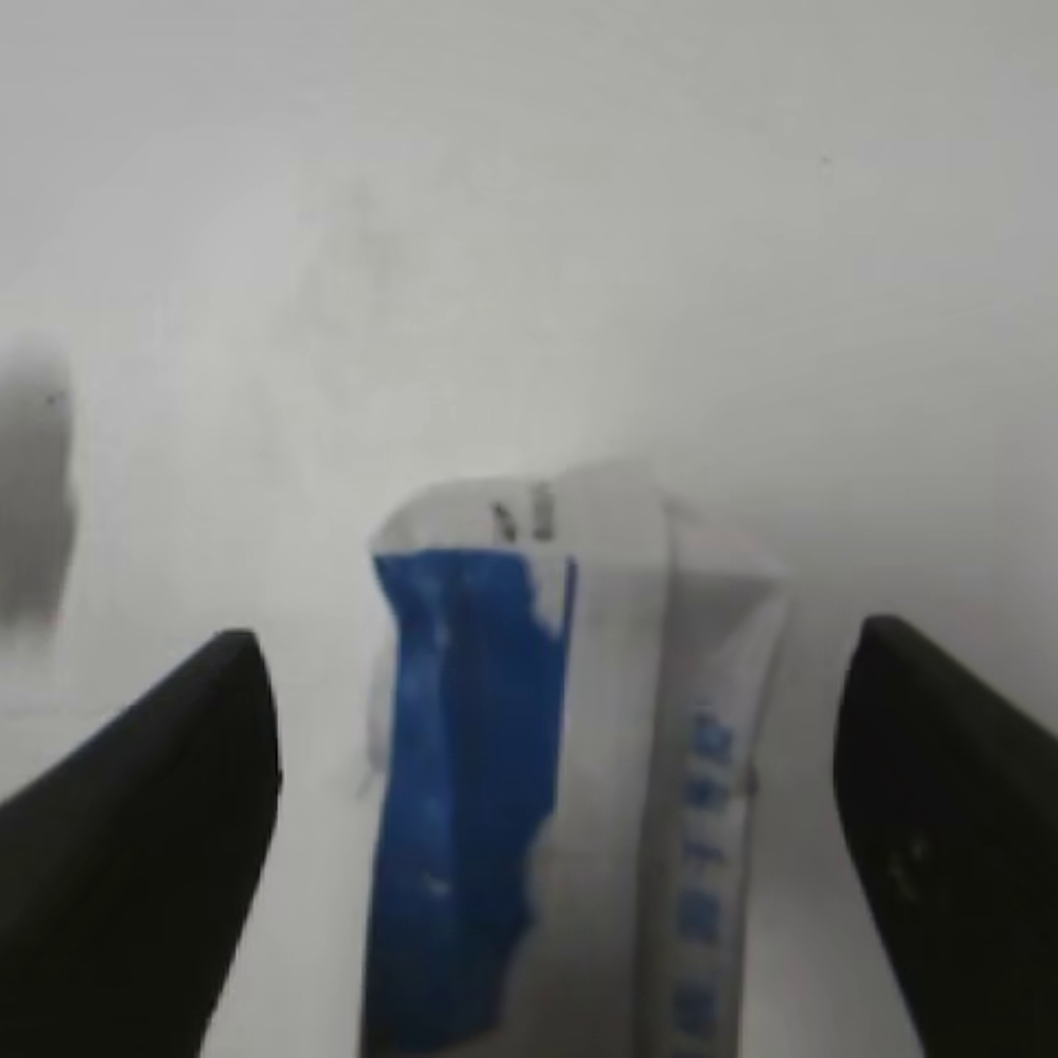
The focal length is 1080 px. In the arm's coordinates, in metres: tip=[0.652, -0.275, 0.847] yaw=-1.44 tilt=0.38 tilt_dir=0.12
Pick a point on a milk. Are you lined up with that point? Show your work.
Milk: pixel (560, 752)
Spot straight below the gripper: (565, 715)
Error right in the picture ≈ -0.001 m
Error up in the picture ≈ 0.008 m, after correcting for the viewing angle (in raw pixels, the point is below the landing spot)
Picture right, in the arm's axes = (cos(yaw), sin(yaw)) = (cos(-1.44), sin(-1.44)) = (0.130, -0.991)
Picture up, in the arm's axes = (-sin(yaw), cos(yaw)) = (0.991, 0.130)
Move = error right × picture right + error up × picture up = -0.001 × (0.130, -0.991) + 0.008 × (0.991, 0.130) = (0.008, 0.002) m
New position = tip + move = (0.652, -0.275) + (0.008, 0.002) = (0.660, -0.273) m
Distance to move = √(0.008² + 0.002²) = 0.008 m
Lined up (within 0.02 m)? 0.008 < 0.02, so yes
